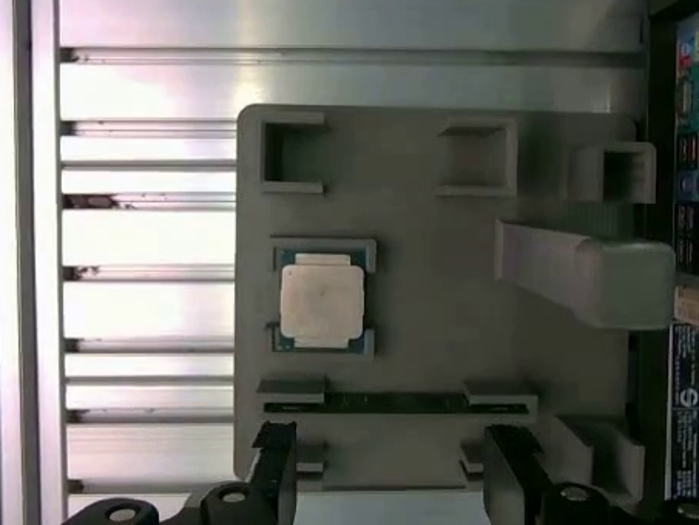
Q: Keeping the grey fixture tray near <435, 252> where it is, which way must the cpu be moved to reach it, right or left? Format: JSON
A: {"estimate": "right"}
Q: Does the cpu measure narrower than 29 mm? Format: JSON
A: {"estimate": false}
